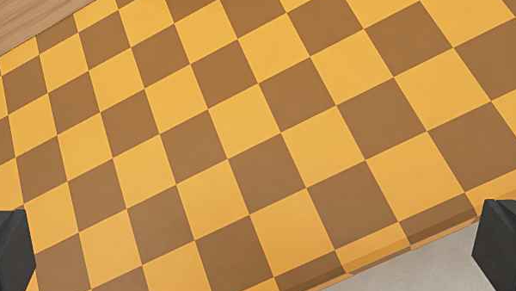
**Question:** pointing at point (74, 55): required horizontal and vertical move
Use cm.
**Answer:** Left: 6.4 cm; up: 1.0 cm

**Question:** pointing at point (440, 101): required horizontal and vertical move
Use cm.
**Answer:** Right: 5.7 cm; up: 1.6 cm

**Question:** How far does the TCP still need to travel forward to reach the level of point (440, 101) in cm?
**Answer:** 3.7 cm

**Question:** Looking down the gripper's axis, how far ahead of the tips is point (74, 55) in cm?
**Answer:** 9.7 cm

